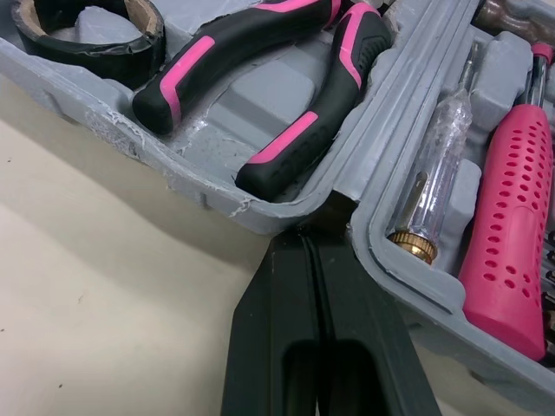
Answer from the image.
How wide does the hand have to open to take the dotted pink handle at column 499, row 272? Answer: 0.021 m
